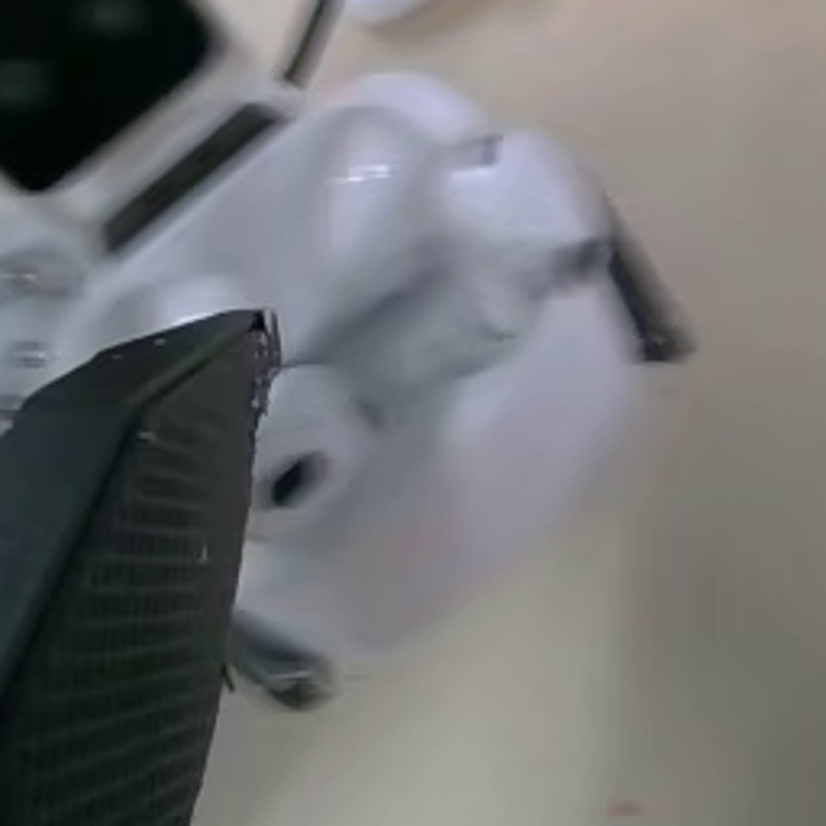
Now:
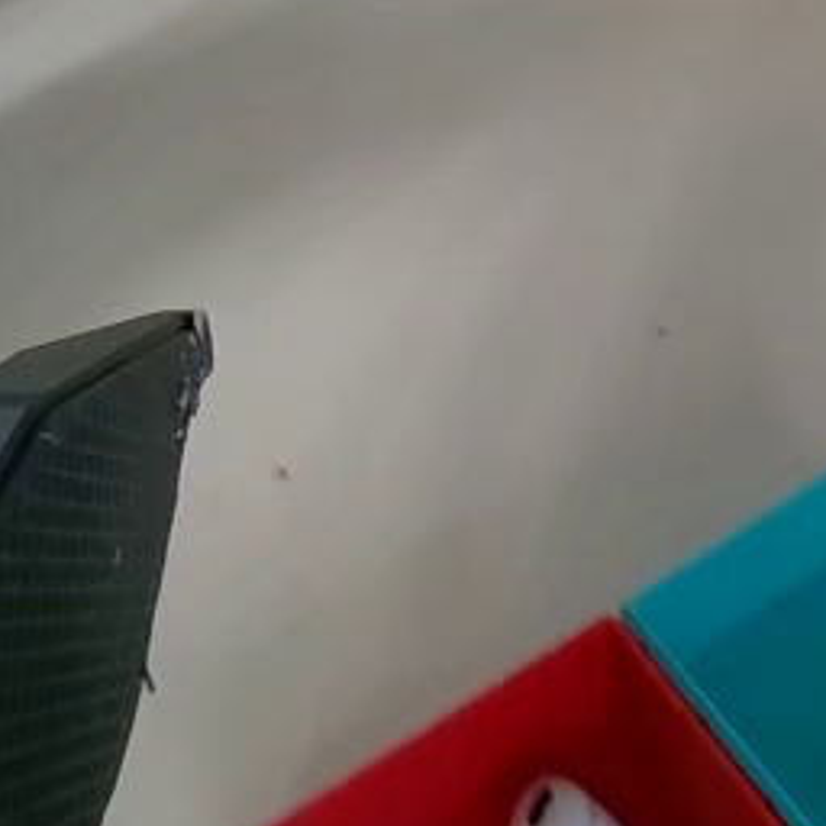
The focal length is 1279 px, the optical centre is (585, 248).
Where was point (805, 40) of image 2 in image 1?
out of view
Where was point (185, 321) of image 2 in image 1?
on the gripper
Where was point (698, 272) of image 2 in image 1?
out of view
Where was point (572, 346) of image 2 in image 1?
out of view
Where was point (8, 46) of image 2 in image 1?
hidden
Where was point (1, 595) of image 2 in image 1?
on the gripper
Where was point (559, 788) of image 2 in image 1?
out of view
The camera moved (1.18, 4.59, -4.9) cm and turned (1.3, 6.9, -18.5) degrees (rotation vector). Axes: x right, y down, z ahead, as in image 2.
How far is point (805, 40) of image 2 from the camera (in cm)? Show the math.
Same point in image 1: out of view, so can't triangulate
Depth ≈ 38.0 cm
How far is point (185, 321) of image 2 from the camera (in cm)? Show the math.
Same point in image 1: it moves with the camera, so can't triangulate
Depth ≈ 9.9 cm
